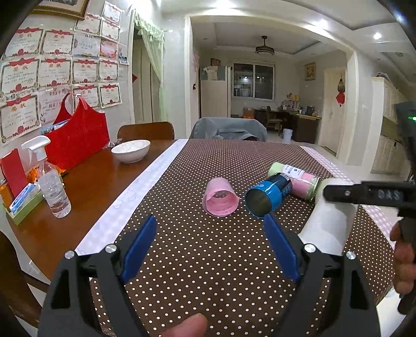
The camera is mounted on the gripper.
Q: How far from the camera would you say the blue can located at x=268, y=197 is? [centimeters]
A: 27.6 centimeters
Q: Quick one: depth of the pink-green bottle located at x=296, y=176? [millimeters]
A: 346 millimeters
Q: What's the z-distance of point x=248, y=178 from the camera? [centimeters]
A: 45.8 centimeters
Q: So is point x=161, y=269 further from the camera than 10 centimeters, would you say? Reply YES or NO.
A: YES
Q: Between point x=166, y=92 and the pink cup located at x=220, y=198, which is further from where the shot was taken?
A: point x=166, y=92
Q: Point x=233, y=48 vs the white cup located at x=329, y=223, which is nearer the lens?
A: the white cup located at x=329, y=223
